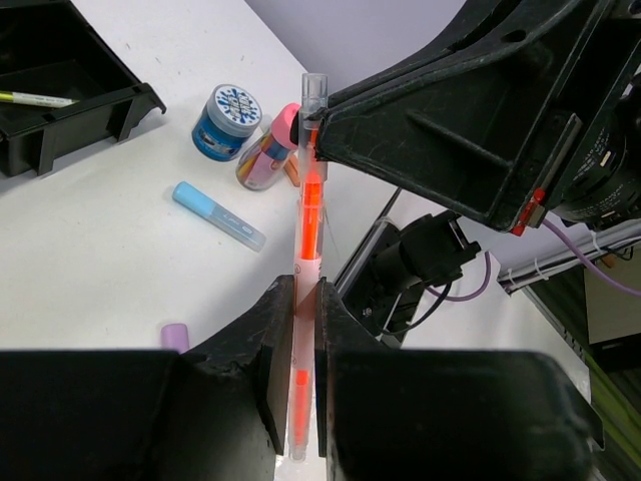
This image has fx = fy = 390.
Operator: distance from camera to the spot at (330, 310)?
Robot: Approx. 10.8 centimetres.
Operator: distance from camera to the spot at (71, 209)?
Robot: Approx. 36.6 centimetres.
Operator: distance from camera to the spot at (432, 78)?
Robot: Approx. 12.9 centimetres.
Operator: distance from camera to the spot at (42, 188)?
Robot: Approx. 35.9 centimetres.
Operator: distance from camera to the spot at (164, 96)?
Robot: Approx. 49.3 centimetres.
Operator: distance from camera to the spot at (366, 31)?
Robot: Approx. 67.3 centimetres.
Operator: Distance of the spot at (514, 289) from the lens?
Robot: Approx. 80.5 centimetres.
